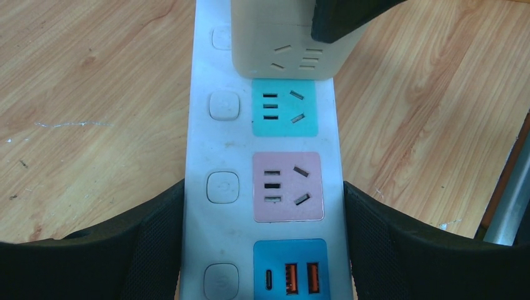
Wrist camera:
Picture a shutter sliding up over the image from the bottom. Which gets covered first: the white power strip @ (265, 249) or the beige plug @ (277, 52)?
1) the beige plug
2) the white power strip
2
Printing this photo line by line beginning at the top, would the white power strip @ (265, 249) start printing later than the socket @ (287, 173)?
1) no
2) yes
2
